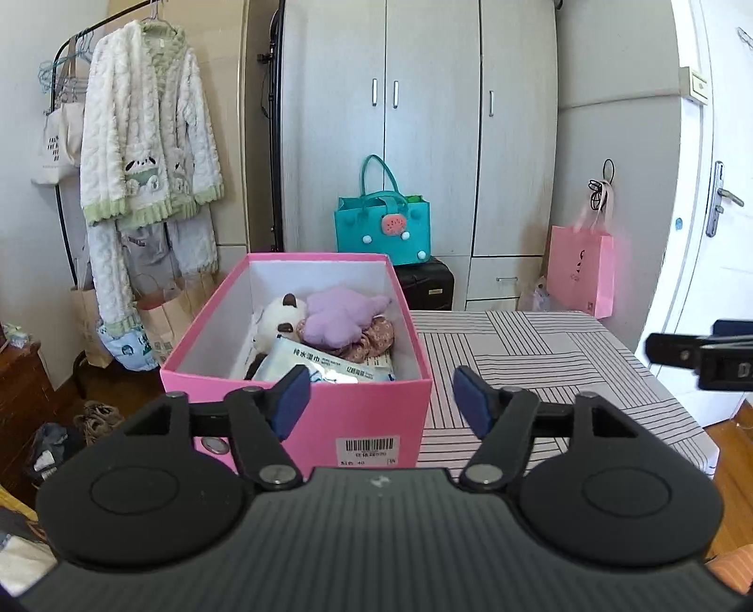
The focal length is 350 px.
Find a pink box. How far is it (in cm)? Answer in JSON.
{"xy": [207, 364], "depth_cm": 31.4}
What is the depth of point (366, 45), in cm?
98.9
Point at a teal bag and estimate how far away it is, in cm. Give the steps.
Position in the image: (390, 224)
Edge pixels: (336, 211), (429, 209)
Apparent size = √((429 − 336)² + (211 − 209)²) = 93 px
Physical size ≈ 28.8 cm
Depth = focal length × physical size ÷ apparent size = 350 × 28.8 ÷ 93 = 108.4 cm
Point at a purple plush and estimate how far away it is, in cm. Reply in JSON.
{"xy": [341, 313], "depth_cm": 38.6}
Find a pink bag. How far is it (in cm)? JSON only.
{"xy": [581, 255], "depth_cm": 101.3}
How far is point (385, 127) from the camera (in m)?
1.11
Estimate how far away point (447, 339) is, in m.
0.50
